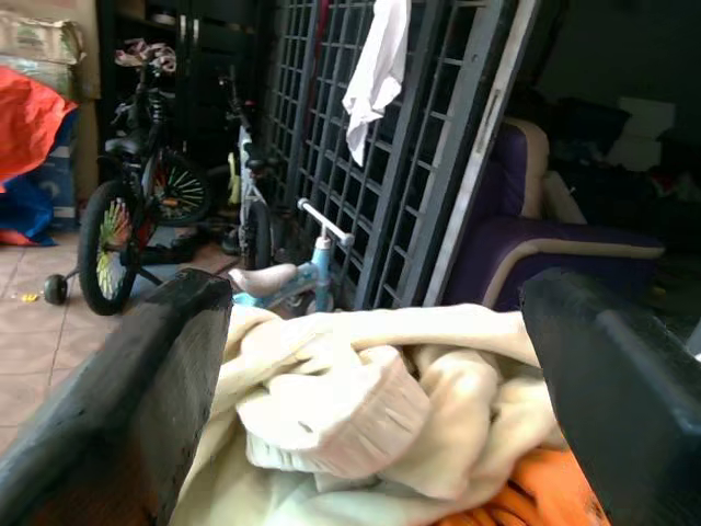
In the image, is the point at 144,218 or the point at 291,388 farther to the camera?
the point at 144,218

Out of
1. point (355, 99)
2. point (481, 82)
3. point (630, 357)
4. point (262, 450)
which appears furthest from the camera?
point (355, 99)

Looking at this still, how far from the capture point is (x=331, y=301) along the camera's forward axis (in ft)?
5.23

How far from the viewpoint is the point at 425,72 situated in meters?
1.18

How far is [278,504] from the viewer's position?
0.624 ft

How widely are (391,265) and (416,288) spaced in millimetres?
128

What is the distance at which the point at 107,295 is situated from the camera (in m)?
1.40

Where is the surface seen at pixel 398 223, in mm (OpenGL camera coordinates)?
(145, 112, -1353)

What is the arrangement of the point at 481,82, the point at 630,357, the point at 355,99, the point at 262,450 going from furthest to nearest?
the point at 355,99 → the point at 481,82 → the point at 262,450 → the point at 630,357

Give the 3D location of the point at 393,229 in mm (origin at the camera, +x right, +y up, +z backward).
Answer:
(135, 94, -1384)

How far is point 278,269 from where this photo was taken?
4.632 feet

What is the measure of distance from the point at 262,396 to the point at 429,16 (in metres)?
1.18

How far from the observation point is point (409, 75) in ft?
4.01

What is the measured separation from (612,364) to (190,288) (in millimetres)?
74

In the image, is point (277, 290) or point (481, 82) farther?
point (277, 290)

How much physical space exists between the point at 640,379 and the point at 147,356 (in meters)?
0.07

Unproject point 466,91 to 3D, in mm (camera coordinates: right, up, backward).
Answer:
(294, 428, -1125)

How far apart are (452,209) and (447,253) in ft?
0.44

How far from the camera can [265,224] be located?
5.133 ft

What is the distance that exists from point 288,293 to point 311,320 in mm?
1221

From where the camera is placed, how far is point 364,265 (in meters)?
1.47

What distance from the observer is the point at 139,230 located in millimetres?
1549
